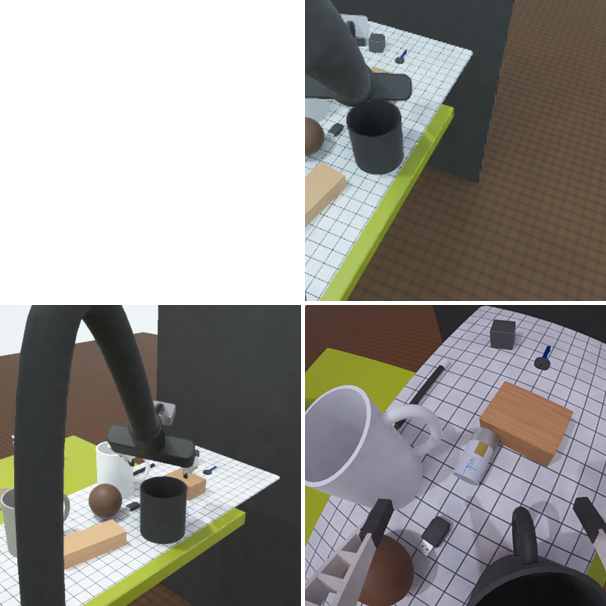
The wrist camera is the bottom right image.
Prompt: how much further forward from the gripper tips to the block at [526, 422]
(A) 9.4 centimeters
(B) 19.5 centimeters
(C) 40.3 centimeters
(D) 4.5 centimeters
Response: A

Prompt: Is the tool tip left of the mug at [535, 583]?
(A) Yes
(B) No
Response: A

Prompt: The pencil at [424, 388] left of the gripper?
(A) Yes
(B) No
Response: A

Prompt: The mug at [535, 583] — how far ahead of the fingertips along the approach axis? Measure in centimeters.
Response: 0.9 centimeters

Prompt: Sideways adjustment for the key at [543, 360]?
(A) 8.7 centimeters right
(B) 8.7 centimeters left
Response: A

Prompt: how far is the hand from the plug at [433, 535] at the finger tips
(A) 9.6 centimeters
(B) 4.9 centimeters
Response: A

